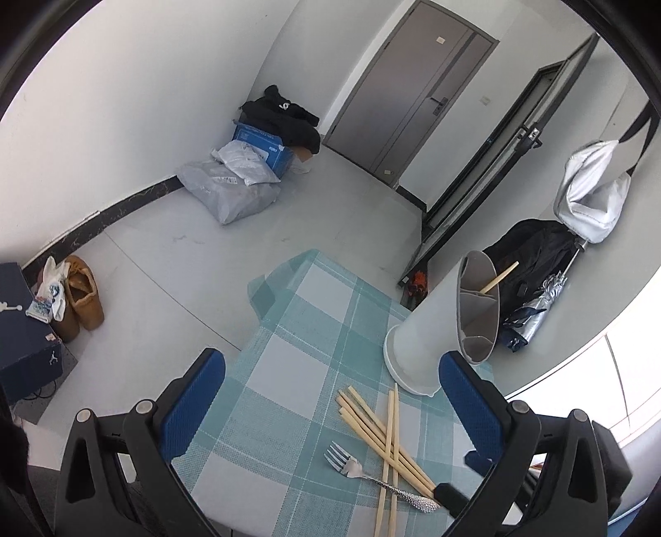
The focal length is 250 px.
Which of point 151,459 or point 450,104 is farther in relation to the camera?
point 450,104

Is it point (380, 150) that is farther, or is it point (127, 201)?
point (380, 150)

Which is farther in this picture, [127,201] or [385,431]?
[127,201]

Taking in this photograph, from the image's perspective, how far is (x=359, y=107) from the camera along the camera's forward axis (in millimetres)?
2000

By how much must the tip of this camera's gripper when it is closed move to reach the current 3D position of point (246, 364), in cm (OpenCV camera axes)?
(-8.2, 4.6, 10.1)

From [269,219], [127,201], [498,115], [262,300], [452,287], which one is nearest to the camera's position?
[452,287]

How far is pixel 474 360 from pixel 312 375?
0.620 feet

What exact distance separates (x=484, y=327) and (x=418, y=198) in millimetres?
2345

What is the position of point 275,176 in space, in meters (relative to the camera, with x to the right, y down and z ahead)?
(-0.263, -0.509, 1.130)

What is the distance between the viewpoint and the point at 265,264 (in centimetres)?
92.2

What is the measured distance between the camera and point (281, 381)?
0.239m

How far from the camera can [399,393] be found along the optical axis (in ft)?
0.985

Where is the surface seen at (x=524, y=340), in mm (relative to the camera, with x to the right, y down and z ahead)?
(434, 129, 436)

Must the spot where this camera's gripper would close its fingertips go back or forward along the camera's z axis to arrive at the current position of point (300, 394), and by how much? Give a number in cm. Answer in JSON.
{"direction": "forward", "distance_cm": 11.0}

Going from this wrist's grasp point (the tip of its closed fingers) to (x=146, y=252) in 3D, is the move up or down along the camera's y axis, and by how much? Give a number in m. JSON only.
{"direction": "up", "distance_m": 0.135}

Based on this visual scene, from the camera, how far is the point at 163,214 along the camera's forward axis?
0.813m

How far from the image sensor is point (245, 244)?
3.075 ft

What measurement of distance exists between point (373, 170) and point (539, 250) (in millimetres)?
2185

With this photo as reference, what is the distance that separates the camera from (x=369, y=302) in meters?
0.392

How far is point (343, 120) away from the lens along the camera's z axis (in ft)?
6.988

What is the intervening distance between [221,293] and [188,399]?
0.742m

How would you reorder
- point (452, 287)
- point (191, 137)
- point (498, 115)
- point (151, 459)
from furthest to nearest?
point (498, 115) → point (191, 137) → point (452, 287) → point (151, 459)

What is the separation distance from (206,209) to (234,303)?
47.0 cm

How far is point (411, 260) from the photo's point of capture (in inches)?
58.75

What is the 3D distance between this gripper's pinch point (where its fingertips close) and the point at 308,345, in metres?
0.161

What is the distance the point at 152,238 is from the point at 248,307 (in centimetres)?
43.5

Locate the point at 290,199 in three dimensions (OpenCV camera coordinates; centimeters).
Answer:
(-21.3, -44.0, 130.1)
